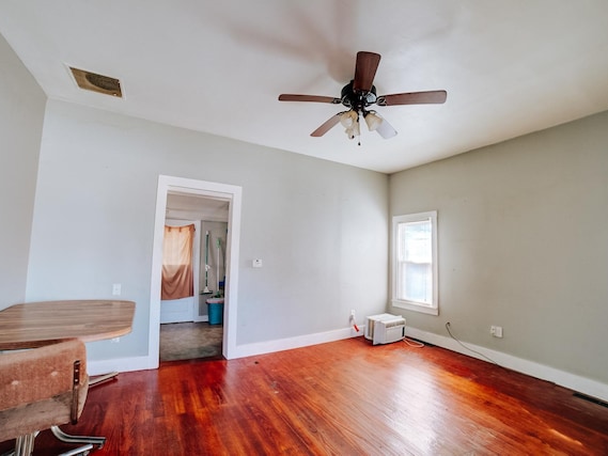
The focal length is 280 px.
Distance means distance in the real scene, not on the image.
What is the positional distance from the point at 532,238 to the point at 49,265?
16.6ft

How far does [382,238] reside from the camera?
488 cm

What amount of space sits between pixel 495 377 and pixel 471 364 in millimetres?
337

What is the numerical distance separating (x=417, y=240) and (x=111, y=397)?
4311mm

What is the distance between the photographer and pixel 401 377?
9.88 ft

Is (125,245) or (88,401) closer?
(88,401)

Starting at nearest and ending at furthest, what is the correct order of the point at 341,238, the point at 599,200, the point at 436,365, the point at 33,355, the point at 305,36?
the point at 33,355
the point at 305,36
the point at 599,200
the point at 436,365
the point at 341,238

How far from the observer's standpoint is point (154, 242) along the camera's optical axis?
10.0 ft

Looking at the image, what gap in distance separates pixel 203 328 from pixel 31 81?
13.4ft

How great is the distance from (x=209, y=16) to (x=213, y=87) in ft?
2.53

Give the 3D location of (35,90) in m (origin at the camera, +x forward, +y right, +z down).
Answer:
(2.44, -2.38, -1.22)

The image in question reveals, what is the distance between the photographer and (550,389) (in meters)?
2.82

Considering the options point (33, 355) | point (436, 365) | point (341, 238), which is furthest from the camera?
point (341, 238)

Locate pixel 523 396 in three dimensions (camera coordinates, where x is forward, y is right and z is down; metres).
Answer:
(2.66, 2.05, 1.58)

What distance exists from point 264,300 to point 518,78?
3.42 meters

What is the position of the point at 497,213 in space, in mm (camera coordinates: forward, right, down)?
(3550, 2417, -185)

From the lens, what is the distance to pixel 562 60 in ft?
6.87

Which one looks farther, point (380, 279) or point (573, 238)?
point (380, 279)

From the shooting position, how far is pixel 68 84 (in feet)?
8.17

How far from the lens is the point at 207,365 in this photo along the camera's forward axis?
318 centimetres

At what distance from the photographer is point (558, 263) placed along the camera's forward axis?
3.03 m

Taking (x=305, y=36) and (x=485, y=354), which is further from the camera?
(x=485, y=354)

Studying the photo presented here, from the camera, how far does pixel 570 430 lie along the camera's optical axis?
217cm
